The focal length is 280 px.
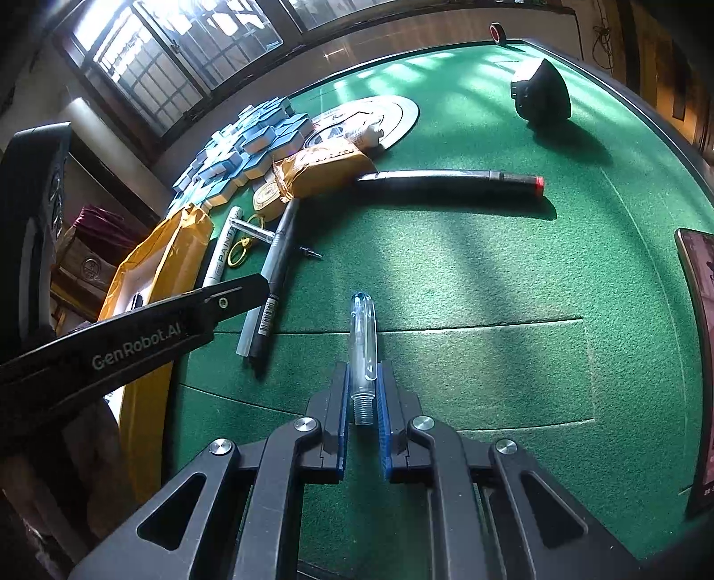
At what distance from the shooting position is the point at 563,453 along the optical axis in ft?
0.257

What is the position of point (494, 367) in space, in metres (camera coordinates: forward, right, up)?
(0.112, 0.062, -0.030)

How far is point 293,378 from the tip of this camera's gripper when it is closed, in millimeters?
45

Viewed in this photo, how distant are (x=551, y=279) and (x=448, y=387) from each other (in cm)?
7.8

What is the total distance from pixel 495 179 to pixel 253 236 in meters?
0.201

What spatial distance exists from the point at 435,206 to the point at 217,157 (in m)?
0.384

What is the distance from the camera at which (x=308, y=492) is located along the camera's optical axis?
11.5 centimetres

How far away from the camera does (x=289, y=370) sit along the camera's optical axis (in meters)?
0.156

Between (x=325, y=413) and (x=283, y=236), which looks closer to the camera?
(x=325, y=413)

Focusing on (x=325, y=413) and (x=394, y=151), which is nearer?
(x=325, y=413)

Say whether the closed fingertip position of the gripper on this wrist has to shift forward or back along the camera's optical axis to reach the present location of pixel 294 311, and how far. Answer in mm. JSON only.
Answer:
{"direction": "forward", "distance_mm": 47}

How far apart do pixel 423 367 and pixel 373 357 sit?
25mm

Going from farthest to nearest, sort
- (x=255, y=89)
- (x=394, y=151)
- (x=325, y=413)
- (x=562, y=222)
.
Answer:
(x=255, y=89) > (x=394, y=151) > (x=562, y=222) > (x=325, y=413)

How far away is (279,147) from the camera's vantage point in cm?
30.1

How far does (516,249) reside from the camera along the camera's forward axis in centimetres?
13.3

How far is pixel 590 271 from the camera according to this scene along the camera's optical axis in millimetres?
107

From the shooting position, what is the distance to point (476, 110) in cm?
21.7

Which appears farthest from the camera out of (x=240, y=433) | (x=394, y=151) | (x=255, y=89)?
(x=255, y=89)

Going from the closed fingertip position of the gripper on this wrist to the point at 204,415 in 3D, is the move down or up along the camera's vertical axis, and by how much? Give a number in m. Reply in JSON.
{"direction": "down", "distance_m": 0.047}

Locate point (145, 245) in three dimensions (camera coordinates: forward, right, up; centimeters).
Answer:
(30.8, -31.2, 8.4)

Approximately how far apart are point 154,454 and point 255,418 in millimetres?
110

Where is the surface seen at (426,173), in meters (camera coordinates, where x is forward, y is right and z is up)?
(0.170, 0.047, 0.088)

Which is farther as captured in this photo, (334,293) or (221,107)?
(221,107)

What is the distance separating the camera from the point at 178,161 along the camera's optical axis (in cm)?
139.5

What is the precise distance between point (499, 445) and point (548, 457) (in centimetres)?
5.0

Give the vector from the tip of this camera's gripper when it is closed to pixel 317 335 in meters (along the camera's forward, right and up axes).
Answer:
(0.031, -0.025, 0.017)

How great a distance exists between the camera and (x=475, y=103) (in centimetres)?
22.5
